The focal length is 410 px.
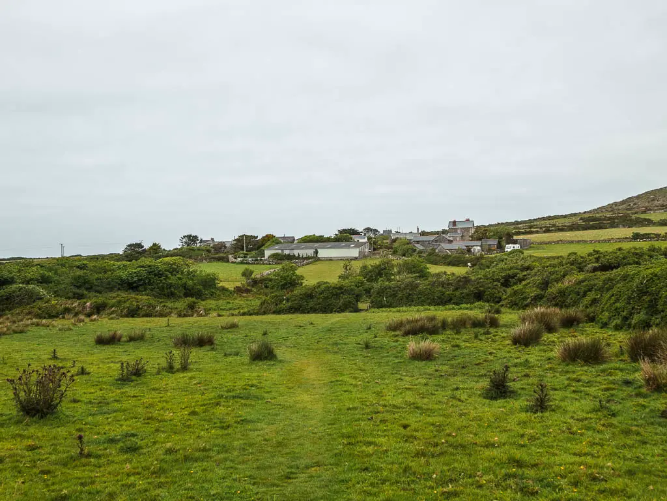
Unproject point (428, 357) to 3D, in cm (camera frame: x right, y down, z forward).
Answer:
(319, 358, 1380)

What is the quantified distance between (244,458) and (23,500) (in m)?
2.96

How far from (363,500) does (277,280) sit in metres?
41.5

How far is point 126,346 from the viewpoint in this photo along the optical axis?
19.0 m

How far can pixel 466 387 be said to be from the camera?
34.0 ft

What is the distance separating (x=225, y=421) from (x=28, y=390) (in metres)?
4.05

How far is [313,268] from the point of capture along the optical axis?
72.6 metres

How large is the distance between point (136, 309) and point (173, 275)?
506 inches

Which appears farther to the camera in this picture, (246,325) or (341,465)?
(246,325)

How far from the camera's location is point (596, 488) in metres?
5.25

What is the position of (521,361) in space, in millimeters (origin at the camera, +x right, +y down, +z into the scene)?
(5628, 3326, 12359)

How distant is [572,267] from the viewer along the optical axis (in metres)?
27.9

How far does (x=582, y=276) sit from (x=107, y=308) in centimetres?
3673

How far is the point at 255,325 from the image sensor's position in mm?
26047

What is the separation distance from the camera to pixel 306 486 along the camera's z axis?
5.87 m

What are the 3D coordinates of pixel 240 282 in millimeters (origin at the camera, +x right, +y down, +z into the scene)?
(-13087, 4546, 58188)

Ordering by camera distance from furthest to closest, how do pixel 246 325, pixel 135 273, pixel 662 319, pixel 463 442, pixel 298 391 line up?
pixel 135 273 → pixel 246 325 → pixel 662 319 → pixel 298 391 → pixel 463 442

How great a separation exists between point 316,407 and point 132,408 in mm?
4155

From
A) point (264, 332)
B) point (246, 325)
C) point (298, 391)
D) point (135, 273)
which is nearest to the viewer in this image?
point (298, 391)

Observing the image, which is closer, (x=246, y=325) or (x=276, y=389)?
(x=276, y=389)

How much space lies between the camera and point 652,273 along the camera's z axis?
16.9 meters

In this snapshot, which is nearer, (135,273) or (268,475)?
(268,475)

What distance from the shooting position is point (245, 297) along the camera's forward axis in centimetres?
4678
